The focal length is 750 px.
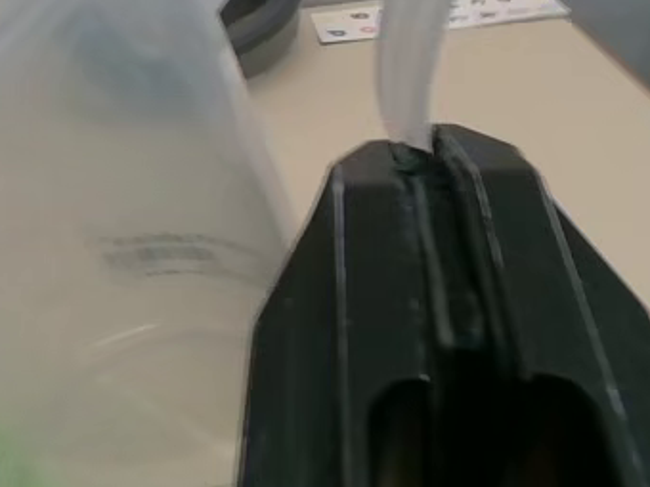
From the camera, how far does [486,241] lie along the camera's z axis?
66 millimetres

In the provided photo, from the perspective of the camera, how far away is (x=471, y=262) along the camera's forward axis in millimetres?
66

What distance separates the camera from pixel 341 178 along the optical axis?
2.85 inches

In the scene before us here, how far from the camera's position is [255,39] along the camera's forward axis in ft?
1.37

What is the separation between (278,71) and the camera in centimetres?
49.0

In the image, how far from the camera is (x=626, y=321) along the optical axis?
0.06 meters
